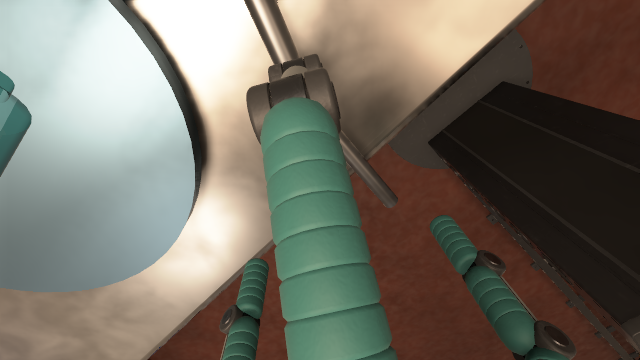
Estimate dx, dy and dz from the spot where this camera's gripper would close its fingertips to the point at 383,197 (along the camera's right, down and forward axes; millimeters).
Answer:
(39, 1, 44)

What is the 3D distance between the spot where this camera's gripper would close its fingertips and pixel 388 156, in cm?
103.7

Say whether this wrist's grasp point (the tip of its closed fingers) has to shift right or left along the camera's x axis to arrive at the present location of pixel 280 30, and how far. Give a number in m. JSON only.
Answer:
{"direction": "left", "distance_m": 0.031}

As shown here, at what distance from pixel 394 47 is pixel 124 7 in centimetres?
15.5

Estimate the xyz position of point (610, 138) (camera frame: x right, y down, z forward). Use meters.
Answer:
(0.498, -0.071, 0.496)

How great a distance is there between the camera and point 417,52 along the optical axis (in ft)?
0.598

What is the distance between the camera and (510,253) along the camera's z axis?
1477 mm

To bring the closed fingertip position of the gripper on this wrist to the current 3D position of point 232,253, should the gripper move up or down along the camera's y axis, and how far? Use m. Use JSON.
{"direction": "down", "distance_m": 0.051}

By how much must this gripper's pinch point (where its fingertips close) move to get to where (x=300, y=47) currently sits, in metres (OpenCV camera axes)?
(-0.021, -0.094, 0.001)

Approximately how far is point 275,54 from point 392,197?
0.130 meters

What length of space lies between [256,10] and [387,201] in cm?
15.2

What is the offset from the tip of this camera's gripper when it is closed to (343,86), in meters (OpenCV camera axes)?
(0.006, -0.074, 0.014)

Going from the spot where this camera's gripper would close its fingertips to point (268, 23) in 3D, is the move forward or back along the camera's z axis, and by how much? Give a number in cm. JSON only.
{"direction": "back", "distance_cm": 2.0}

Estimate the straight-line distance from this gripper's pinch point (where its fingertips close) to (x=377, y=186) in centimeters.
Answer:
5.2

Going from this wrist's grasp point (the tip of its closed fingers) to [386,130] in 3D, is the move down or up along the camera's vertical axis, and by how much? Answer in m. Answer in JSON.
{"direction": "up", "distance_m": 0.048}

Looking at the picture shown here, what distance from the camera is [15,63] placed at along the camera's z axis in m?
0.158

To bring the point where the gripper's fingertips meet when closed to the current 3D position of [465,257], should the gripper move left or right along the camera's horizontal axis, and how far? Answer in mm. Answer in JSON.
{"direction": "right", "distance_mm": 68}

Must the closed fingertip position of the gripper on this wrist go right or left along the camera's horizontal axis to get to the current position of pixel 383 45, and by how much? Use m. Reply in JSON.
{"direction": "right", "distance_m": 0.030}

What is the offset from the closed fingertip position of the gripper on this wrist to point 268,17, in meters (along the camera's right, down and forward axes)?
(-0.037, -0.099, -0.021)

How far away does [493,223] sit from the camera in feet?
4.458
